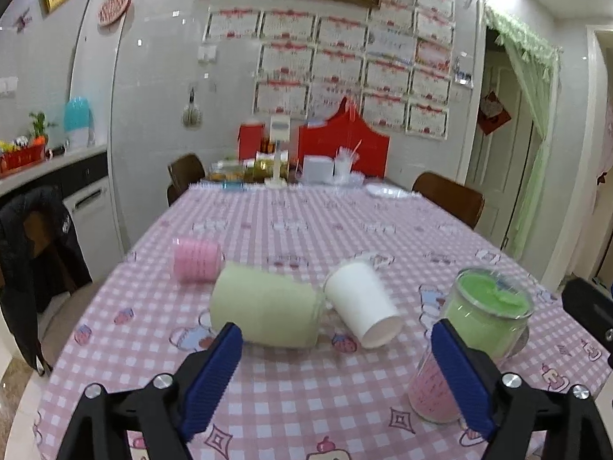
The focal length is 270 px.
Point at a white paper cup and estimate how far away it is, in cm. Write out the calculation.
Position in the image: (362, 303)
Opposite edges: (338, 267), (389, 341)
Size in the image = sqrt((389 - 338)**2 + (341 - 267)**2) = 90 px
Physical size ~ 10.5 cm
Distance from the camera = focal length * physical size / size in the image = 270 * 10.5 / 90 = 31.5 cm
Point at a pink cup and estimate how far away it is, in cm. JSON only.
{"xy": [196, 261], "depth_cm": 33.7}
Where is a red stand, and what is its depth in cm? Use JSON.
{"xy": [367, 152], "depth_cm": 120.7}
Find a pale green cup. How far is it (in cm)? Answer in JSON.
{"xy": [265, 312], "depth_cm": 24.5}
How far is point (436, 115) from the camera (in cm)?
138.6
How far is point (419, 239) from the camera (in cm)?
61.2
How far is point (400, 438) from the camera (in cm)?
19.2
